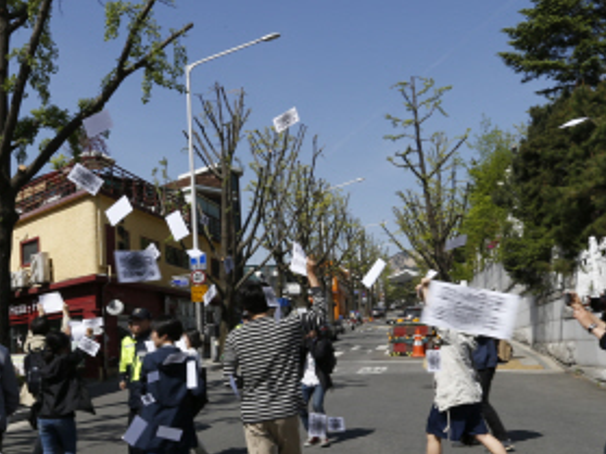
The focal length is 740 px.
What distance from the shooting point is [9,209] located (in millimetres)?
12543

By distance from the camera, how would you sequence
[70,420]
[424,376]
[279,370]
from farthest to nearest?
1. [424,376]
2. [70,420]
3. [279,370]

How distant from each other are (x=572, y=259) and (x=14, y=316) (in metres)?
21.9

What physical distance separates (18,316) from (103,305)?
461cm

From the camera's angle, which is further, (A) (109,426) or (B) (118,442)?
(A) (109,426)

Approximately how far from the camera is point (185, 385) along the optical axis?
5.67 m

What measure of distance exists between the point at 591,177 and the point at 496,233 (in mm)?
17146

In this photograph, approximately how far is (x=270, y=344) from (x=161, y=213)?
30469 millimetres

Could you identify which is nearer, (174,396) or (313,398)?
(174,396)

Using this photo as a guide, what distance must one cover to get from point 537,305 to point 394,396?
12884 millimetres

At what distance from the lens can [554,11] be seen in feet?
92.5

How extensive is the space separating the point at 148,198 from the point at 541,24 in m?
18.0

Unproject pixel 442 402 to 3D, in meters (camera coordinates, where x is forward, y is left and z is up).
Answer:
(6.51, -1.18, -1.54)

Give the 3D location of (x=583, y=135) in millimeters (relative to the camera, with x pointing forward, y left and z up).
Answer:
(23091, -7946, 2544)

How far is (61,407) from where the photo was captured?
6.55 meters

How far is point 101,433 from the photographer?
11153mm

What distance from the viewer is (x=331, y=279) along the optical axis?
176ft

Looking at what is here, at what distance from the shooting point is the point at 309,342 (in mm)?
9383

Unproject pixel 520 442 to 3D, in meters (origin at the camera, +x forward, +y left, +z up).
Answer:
(8.84, -2.48, -2.52)

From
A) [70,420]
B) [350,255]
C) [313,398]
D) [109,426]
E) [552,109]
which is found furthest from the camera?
[350,255]

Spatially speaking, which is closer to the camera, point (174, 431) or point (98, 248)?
point (174, 431)

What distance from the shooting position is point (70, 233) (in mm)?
29098

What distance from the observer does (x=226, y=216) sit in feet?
95.1
